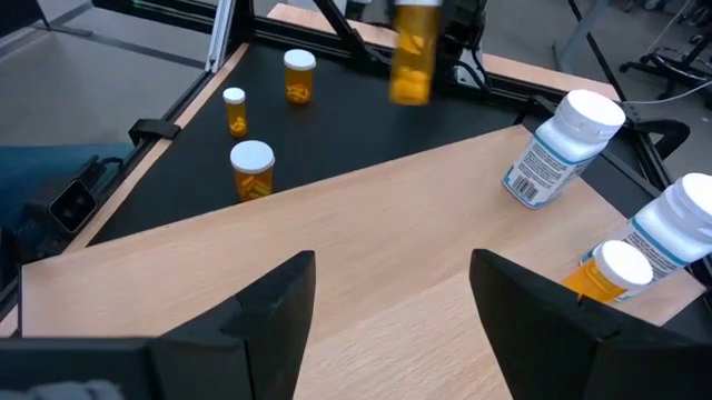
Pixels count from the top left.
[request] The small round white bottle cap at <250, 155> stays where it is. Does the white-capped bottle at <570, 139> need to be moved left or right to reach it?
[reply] Left
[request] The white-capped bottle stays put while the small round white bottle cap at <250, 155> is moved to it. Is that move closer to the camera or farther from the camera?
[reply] Closer
